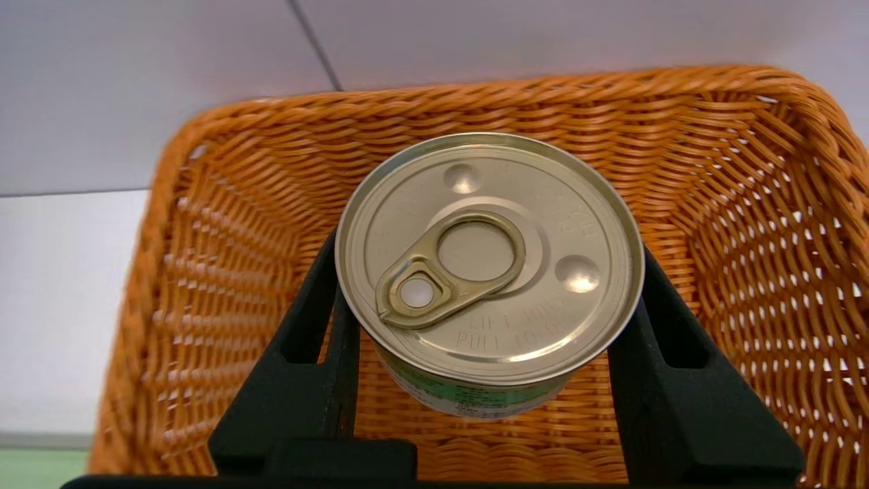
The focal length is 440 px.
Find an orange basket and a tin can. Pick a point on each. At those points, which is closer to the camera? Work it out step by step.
Orange basket: at (722, 145), depth ≈ 20.3 cm
Tin can: at (490, 245), depth ≈ 9.6 cm
Compare the depths: 9.6 < 20.3
Closer: tin can
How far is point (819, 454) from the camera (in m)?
0.162
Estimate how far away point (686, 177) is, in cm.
22.1
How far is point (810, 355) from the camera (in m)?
0.172
